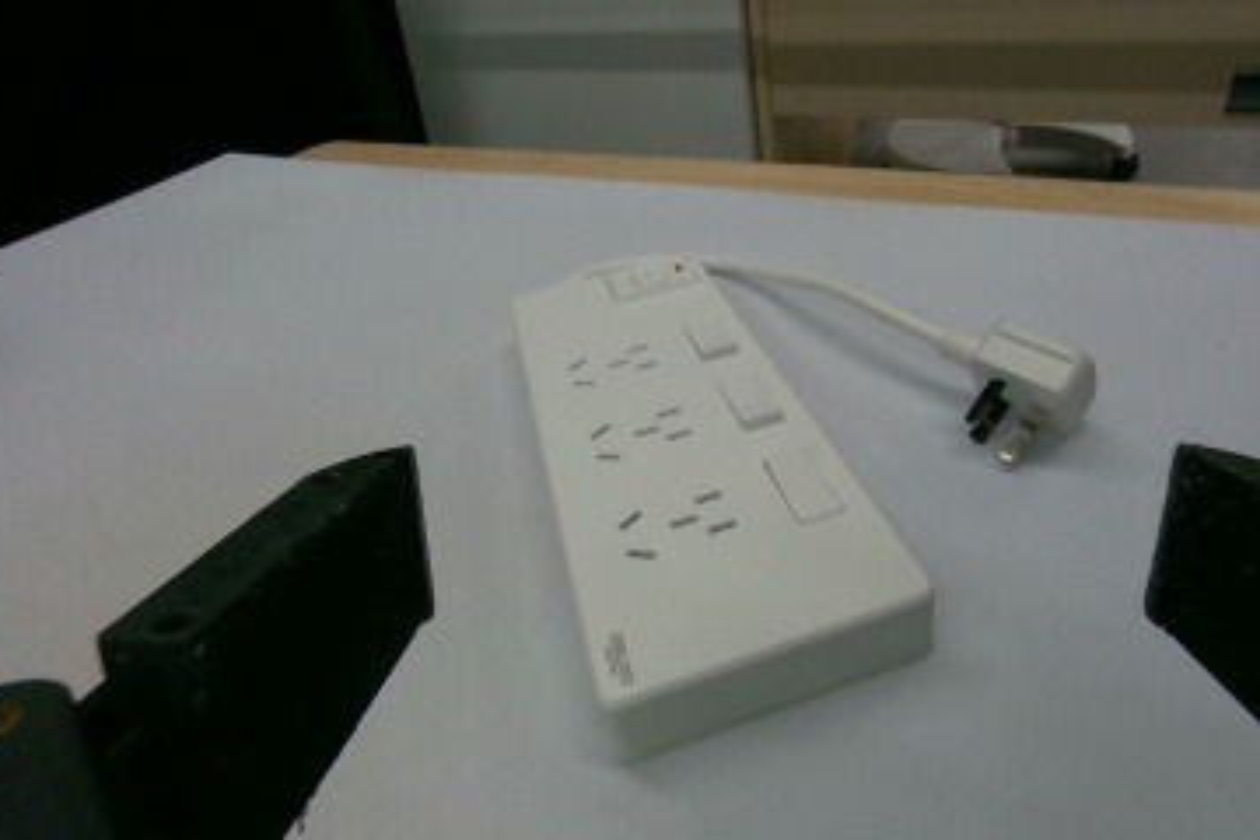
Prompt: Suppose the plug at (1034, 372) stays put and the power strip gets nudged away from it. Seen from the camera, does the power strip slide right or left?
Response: left

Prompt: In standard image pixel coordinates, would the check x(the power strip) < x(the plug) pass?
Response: yes

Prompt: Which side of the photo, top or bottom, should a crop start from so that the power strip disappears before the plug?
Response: bottom

